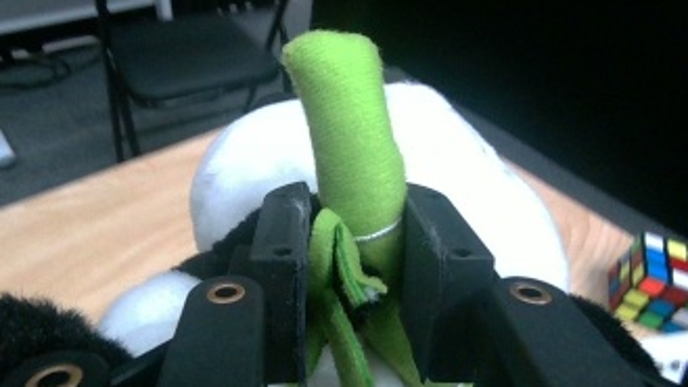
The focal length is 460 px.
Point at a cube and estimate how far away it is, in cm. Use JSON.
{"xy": [666, 293], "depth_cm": 36.8}
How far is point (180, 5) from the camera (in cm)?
196.8
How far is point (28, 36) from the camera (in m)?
1.830
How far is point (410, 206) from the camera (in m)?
0.093
